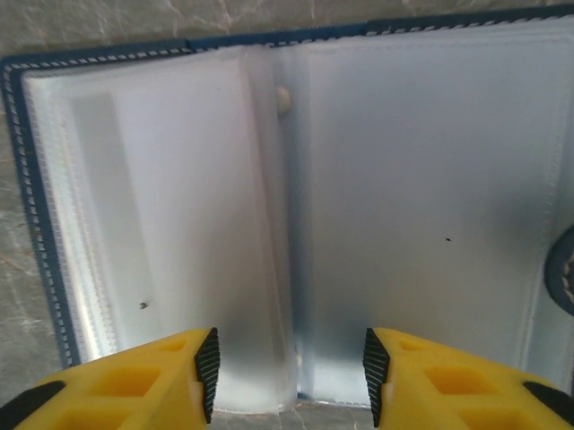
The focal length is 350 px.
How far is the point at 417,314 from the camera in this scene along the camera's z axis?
9.8 cm

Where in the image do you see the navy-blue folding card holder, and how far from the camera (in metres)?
(404, 179), 0.090 metres

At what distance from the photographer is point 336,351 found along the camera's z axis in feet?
0.344

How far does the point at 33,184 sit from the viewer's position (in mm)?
105

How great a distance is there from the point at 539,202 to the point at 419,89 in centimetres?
4.1

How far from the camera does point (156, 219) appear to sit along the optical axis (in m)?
0.093

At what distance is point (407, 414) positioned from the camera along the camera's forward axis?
63mm

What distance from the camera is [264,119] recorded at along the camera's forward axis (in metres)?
0.088

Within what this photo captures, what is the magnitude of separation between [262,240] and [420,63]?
0.193ft

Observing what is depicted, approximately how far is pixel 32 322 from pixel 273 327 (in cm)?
9.1

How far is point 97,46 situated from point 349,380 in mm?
121

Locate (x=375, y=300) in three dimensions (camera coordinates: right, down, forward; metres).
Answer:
(0.024, 0.025, 0.099)

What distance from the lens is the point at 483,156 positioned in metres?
0.085

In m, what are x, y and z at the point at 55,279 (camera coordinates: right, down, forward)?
(-0.075, 0.022, 0.110)

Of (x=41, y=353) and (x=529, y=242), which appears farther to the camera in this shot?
(x=41, y=353)

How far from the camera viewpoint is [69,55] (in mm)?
97
